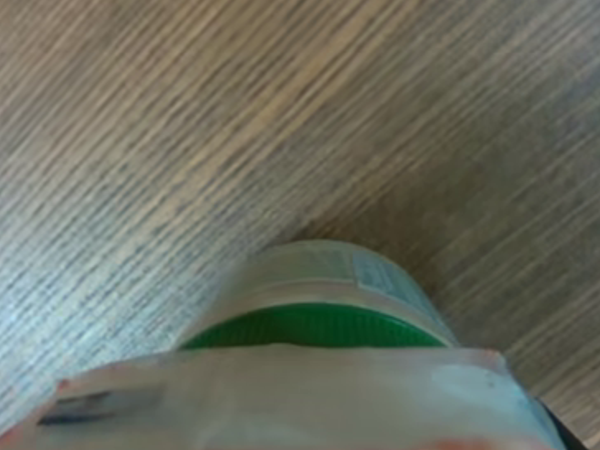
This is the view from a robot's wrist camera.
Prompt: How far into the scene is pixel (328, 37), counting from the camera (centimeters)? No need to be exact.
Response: ~14 centimeters

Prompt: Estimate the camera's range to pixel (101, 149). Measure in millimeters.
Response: ~154 millimeters

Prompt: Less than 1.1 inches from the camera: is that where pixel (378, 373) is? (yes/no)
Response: no

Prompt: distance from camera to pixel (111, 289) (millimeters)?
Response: ~158 millimeters

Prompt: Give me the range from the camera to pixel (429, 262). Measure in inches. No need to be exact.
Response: ~6 inches

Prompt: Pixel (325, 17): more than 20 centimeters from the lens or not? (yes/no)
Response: no

